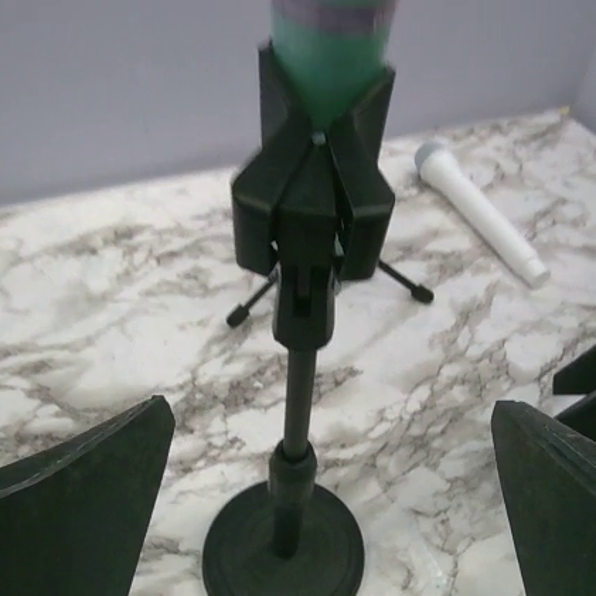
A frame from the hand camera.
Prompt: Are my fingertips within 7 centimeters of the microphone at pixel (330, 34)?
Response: no

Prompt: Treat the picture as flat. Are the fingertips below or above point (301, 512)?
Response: In the picture, the fingertips are above point (301, 512).

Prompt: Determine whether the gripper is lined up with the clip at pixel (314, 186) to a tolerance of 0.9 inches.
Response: no

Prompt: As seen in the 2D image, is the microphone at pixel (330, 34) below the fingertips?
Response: No.

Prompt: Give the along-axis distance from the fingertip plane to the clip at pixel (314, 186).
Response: Looks like 3.8 centimeters.

